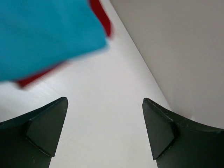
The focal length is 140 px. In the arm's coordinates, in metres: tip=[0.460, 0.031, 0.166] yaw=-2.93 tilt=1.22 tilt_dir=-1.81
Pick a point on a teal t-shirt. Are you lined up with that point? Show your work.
Teal t-shirt: pixel (45, 31)
Spot straight below the gripper: (42, 100)
Offset right in the image ~ -0.008 m, ignoring height (the point only appears right of the landing spot because of the viewpoint)
Offset up in the image ~ 0.124 m
Image right, in the arm's axes = (cos(yaw), sin(yaw)) = (cos(-2.93), sin(-2.93)) = (-0.978, -0.210)
Image up, in the arm's axes = (-sin(yaw), cos(yaw)) = (0.210, -0.978)
Move = offset right * image right + offset up * image up = -0.008 * (-0.978, -0.210) + 0.124 * (0.210, -0.978) = (0.034, -0.120) m
Goal = tip + move = (0.460, 0.031) + (0.034, -0.120) = (0.494, -0.089) m
Length of the move = sqrt(0.034**2 + (-0.120)**2) = 0.125 m
Lined up (within 0.02 m)? 0.125 >= 0.02, so no
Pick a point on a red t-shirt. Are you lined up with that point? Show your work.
Red t-shirt: pixel (101, 17)
Spot straight below the gripper: (42, 100)
Offset right in the image ~ 0.131 m
Offset up in the image ~ 0.219 m
Image right, in the arm's axes = (cos(yaw), sin(yaw)) = (cos(-2.93), sin(-2.93)) = (-0.978, -0.210)
Image up, in the arm's axes = (-sin(yaw), cos(yaw)) = (0.210, -0.978)
Move = offset right * image right + offset up * image up = 0.131 * (-0.978, -0.210) + 0.219 * (0.210, -0.978) = (-0.082, -0.242) m
Goal = tip + move = (0.460, 0.031) + (-0.082, -0.242) = (0.378, -0.211) m
Length of the move = sqrt((-0.082)**2 + (-0.242)**2) = 0.256 m
Lined up (within 0.02 m)? 0.256 >= 0.02, so no
